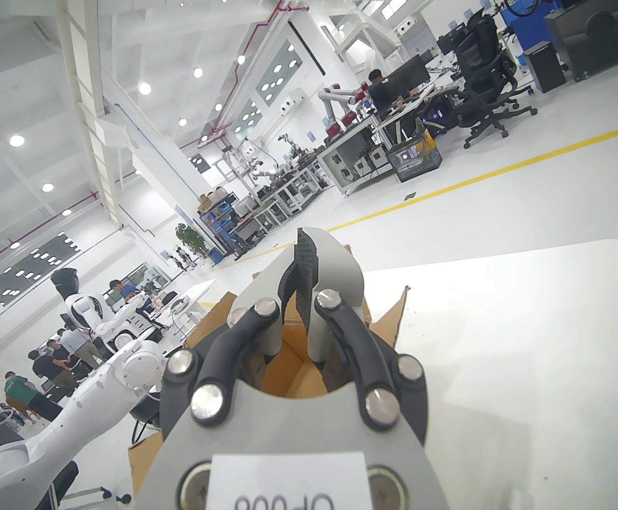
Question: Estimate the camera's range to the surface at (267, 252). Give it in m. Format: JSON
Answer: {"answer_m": 4.45}

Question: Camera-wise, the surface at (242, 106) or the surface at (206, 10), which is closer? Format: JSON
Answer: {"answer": "surface at (206, 10)"}

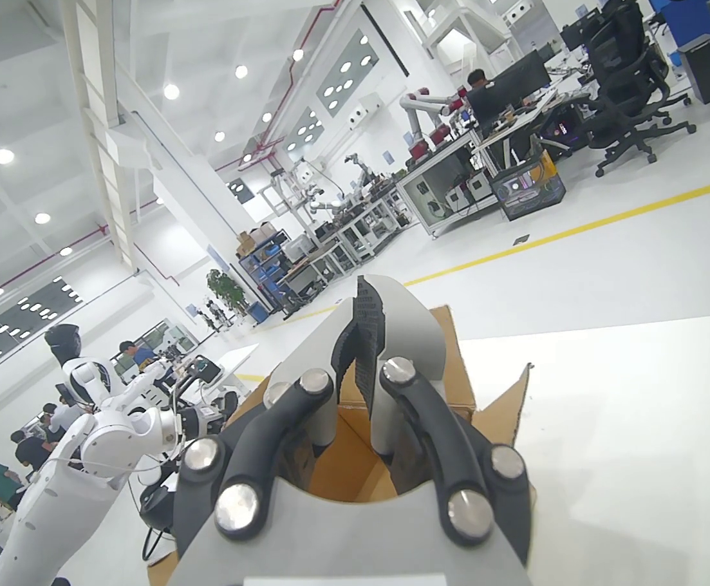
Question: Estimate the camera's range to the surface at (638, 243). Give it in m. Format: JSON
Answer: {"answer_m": 1.54}

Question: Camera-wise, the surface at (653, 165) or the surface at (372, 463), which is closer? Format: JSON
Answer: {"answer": "surface at (372, 463)"}

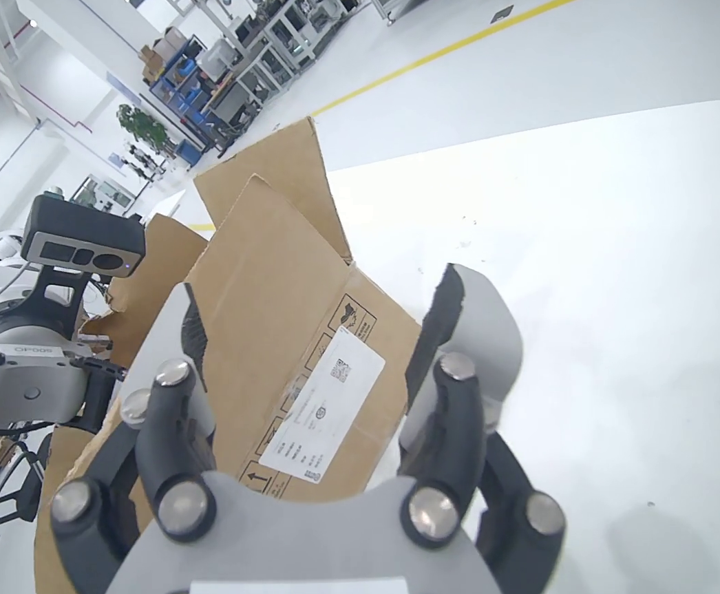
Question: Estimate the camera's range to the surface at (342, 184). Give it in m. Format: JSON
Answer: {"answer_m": 0.72}

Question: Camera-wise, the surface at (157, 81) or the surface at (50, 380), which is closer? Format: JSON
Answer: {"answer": "surface at (50, 380)"}

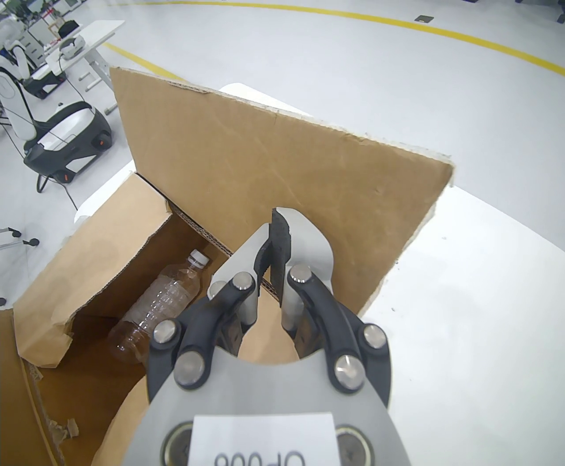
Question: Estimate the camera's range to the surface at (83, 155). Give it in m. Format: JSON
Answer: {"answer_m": 1.66}

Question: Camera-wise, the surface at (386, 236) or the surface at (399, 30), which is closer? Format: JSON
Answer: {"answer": "surface at (386, 236)"}

